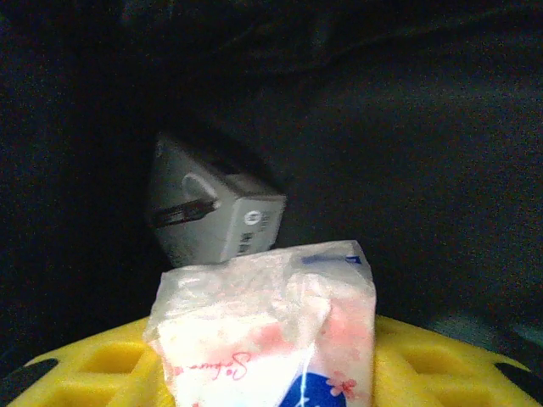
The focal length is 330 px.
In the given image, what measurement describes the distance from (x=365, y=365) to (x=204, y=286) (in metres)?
0.038

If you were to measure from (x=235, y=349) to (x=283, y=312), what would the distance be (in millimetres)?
12

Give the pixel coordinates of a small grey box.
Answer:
(213, 213)

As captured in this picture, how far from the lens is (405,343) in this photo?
0.233 feet

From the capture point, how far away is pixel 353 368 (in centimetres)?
6.6

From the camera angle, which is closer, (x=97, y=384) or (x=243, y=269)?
(x=97, y=384)

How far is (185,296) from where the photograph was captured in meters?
0.074

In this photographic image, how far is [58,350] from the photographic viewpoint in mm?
68

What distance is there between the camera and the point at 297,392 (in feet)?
0.207

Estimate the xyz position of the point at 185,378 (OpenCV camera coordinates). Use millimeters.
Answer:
(-18, 35, 64)

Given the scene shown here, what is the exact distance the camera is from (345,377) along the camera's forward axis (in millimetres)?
65

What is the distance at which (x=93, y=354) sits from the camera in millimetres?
67

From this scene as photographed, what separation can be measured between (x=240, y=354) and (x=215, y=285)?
0.017 metres

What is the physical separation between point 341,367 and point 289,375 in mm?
10

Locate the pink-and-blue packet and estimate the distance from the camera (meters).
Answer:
(271, 331), 0.065 meters

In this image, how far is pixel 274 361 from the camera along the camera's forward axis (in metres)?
0.066

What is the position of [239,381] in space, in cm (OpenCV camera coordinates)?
(-0.7, 3.6, 6.6)
